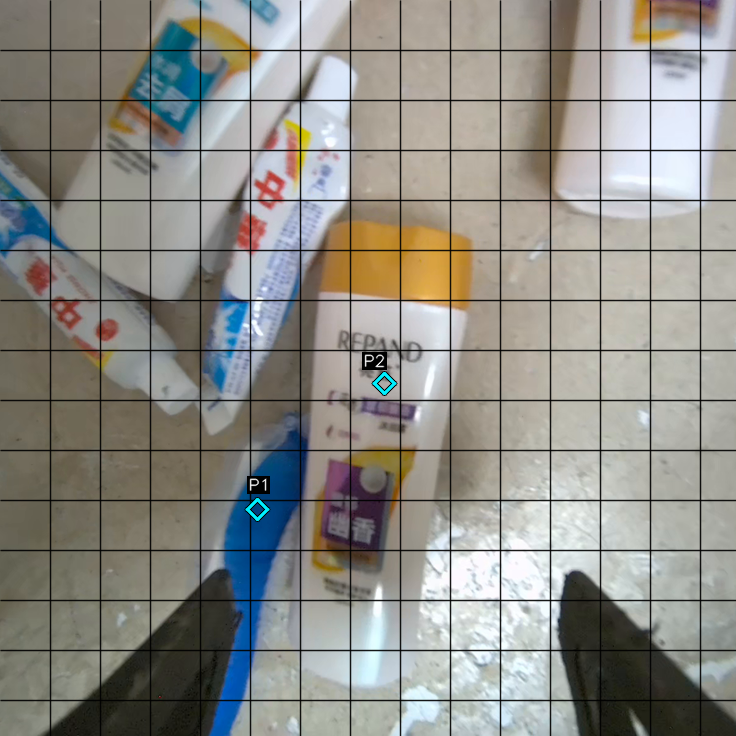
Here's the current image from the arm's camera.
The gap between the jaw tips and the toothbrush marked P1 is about 1.9 inches.
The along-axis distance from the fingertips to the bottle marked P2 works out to 1.3 inches.
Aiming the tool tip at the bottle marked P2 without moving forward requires 0.1 inches to the left and 1.4 inches up.
